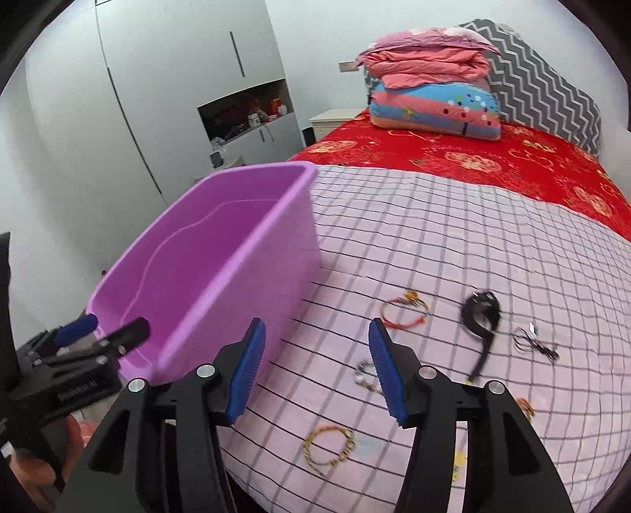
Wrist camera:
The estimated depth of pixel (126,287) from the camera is 11.6 inches.
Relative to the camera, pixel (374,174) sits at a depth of 26.4 inches.
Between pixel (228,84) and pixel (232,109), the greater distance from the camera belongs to pixel (232,109).
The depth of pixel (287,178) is 14.3 inches.
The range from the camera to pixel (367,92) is 57.1 inches.
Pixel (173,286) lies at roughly 15.0 inches from the camera.
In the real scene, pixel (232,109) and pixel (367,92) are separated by 47.9 inches, point to point.
